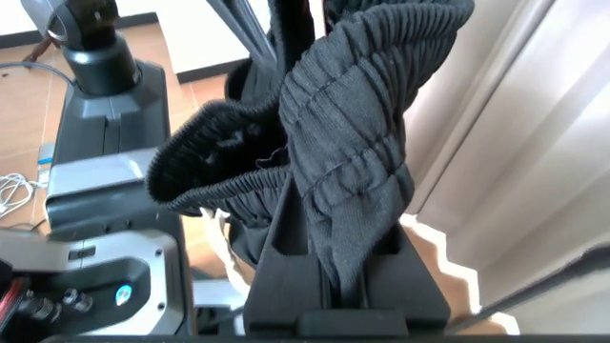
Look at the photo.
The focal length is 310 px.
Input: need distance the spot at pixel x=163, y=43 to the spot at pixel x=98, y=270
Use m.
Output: 2.172 m.
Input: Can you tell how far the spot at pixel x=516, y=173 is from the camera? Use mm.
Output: 891 mm.
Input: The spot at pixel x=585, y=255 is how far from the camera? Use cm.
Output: 48.6 cm.
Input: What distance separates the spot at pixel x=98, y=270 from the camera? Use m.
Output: 0.339 m.
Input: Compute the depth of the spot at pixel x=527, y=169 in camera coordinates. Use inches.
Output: 33.5 in.
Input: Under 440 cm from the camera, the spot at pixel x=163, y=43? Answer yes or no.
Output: Yes.
